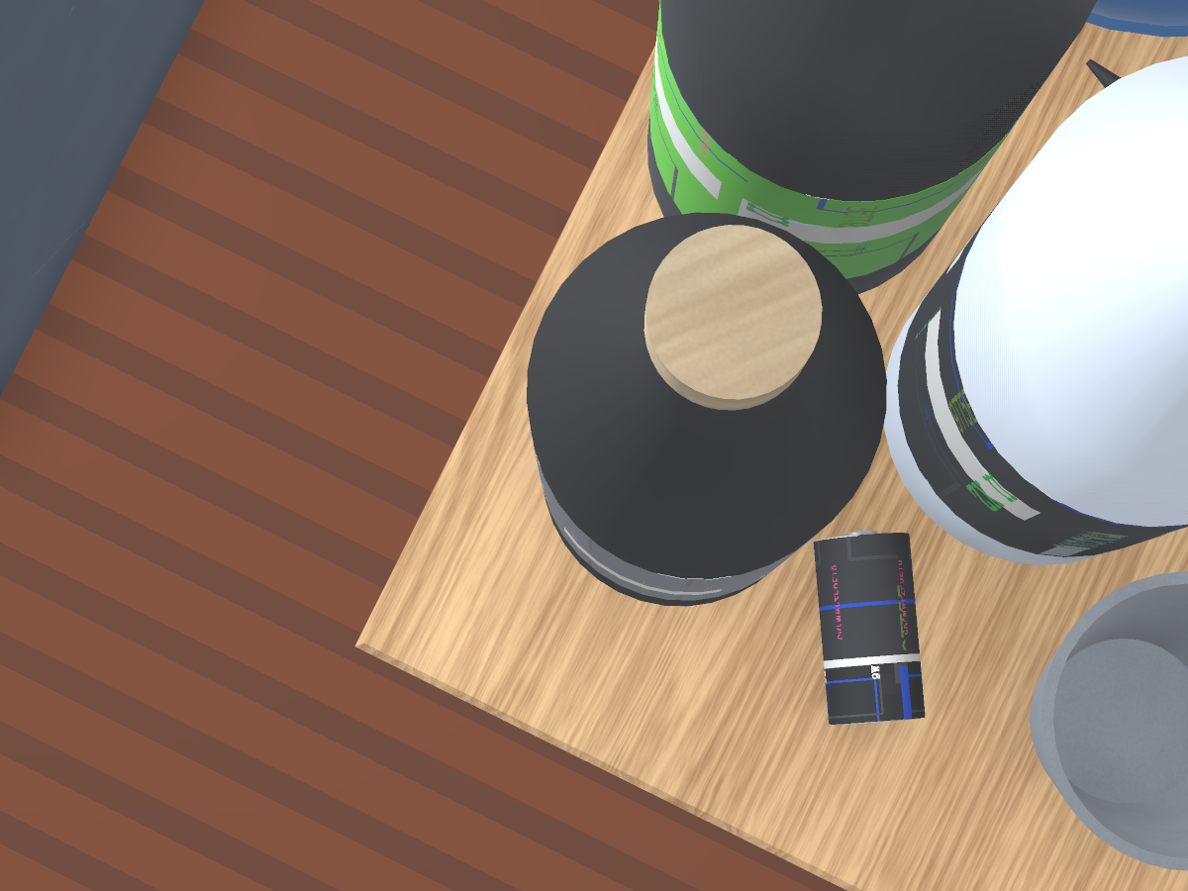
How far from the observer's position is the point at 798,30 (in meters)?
0.54

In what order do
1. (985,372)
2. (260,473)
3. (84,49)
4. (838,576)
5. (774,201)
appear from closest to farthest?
(985,372) < (774,201) < (838,576) < (84,49) < (260,473)

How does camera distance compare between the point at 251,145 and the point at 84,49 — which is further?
the point at 251,145

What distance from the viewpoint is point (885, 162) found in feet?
1.93

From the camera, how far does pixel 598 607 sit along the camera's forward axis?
2.551 feet

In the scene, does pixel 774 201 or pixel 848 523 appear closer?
pixel 774 201

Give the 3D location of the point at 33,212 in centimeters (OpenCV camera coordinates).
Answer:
(-26.9, -11.2, 135.7)

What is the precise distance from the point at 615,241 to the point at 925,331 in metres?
0.12

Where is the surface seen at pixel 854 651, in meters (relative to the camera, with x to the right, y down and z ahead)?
(0.069, 0.055, 0.752)

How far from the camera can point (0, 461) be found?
4.783 ft

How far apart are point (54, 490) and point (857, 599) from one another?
2.576ft

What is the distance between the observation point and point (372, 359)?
1463 mm

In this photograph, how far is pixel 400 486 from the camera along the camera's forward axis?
1457 millimetres

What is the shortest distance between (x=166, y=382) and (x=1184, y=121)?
0.99 m

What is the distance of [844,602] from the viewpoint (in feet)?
2.47

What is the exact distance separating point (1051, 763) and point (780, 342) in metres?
0.24

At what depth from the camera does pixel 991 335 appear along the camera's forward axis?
0.58m

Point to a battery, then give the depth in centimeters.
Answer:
[868, 628], 75.1 centimeters
